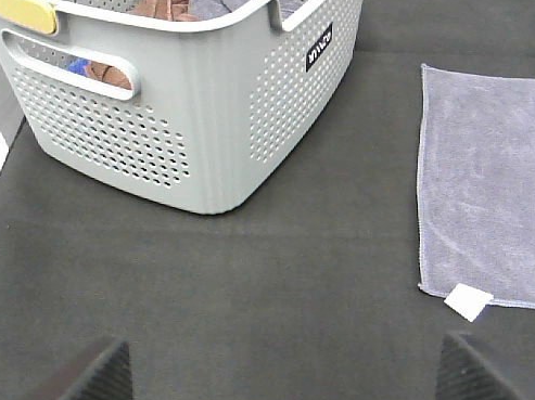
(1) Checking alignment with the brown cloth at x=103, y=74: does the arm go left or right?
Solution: left
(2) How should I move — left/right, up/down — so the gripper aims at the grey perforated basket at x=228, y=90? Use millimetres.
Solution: left 35 mm, up 31 mm
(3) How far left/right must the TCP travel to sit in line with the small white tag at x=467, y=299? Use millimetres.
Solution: right 153 mm
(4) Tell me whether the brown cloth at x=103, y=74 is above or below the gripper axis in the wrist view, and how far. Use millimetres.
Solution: up 38 mm
